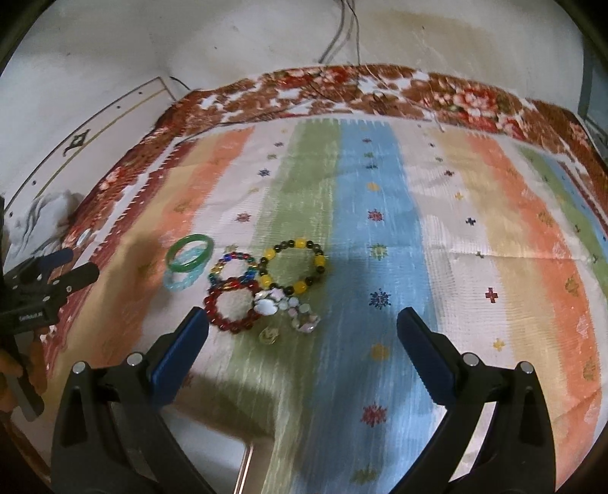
Q1. How far does point <421, 195> lie from the point of view of this shot (cm)? Digits only.
A1. 31.6

Q2. Need depth of point <404, 366> from the camera. Use cm. Digits only.
A2. 17.7

Q3. Under 60 cm from the camera, point <501, 256>?
A3. yes

Q4. What is the depth separation between point <428, 371> and point <433, 148>, the farther of the two (cm)? Digits only.
A4. 32.9

Q5. So which is further, point <111, 210> or point <136, 305>?
A5. point <111, 210>

